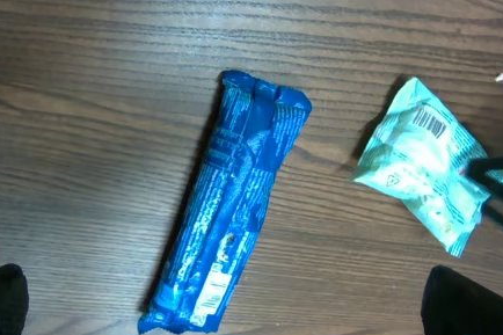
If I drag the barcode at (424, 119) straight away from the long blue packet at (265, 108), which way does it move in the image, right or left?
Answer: right
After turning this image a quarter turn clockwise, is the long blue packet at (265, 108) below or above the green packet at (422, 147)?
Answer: above
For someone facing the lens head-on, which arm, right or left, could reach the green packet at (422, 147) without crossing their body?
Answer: left
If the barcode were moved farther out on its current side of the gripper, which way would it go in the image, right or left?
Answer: right
